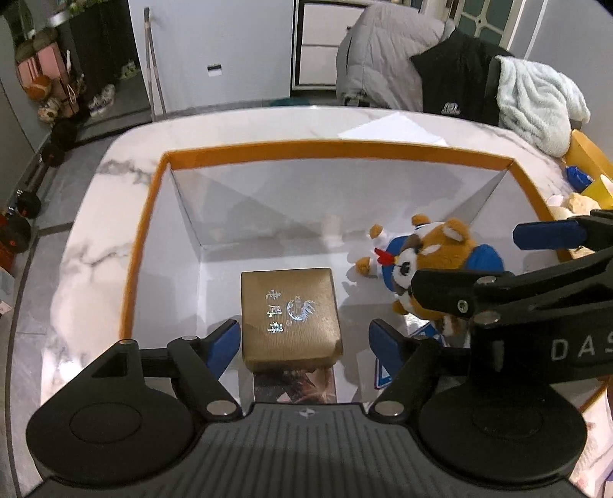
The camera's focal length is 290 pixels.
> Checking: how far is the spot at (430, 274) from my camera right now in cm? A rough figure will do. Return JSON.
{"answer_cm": 12}
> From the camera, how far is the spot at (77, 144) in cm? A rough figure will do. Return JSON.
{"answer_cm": 151}
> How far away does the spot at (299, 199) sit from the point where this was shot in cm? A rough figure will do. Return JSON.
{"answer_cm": 23}
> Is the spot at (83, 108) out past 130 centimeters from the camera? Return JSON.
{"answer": true}
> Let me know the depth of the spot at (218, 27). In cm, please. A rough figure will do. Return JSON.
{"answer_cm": 114}
